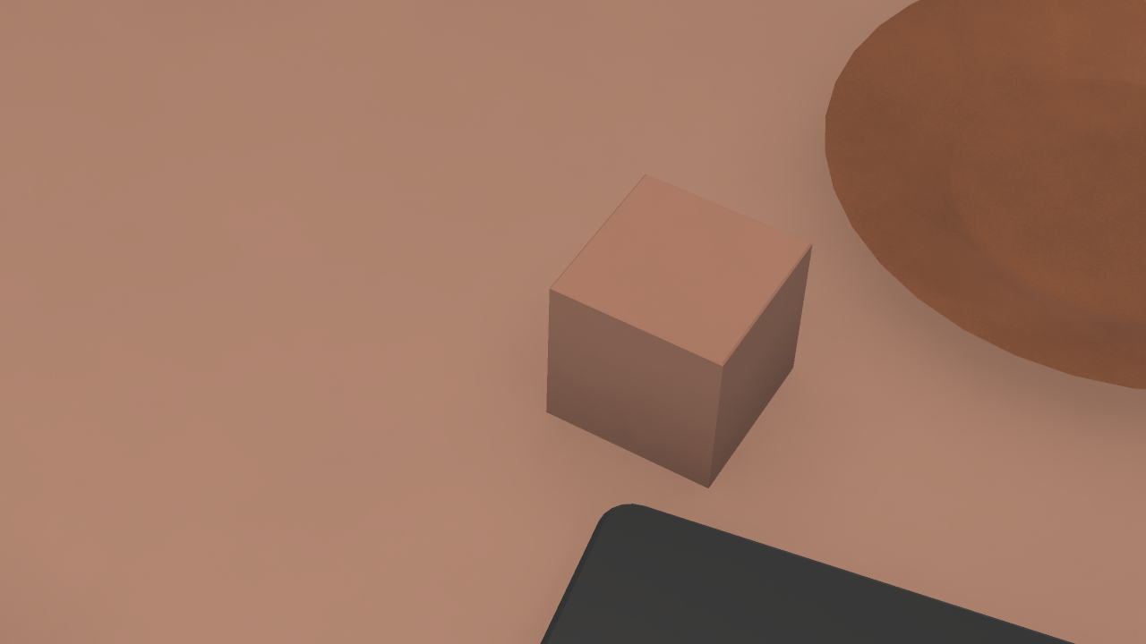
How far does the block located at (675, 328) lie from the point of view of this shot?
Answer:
53.7 centimetres
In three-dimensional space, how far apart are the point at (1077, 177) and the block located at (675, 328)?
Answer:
17.5 centimetres
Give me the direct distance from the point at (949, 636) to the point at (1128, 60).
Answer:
24.2 centimetres
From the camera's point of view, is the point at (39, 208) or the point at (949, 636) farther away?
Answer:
the point at (39, 208)
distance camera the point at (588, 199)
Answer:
64.1 centimetres
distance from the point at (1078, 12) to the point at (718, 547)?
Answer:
25.1 centimetres
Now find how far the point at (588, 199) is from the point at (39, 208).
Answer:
16.4 centimetres
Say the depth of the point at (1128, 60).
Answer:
68.1 centimetres
